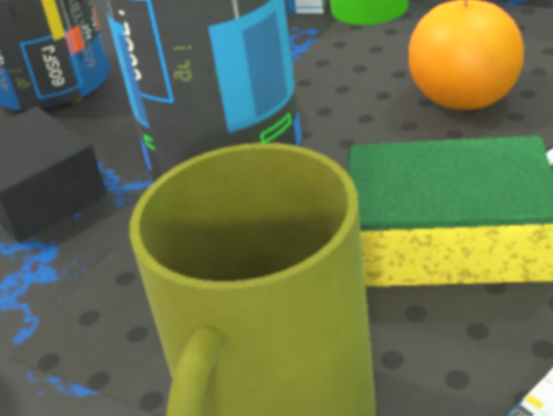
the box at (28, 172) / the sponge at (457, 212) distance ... 8.9 inches
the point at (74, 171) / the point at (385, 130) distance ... 7.2 inches
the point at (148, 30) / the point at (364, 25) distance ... 12.3 inches
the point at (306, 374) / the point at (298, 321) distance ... 0.9 inches
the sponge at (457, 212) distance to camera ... 14.1 inches
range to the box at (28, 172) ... 17.2 inches
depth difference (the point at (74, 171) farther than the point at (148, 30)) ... 5.1 inches
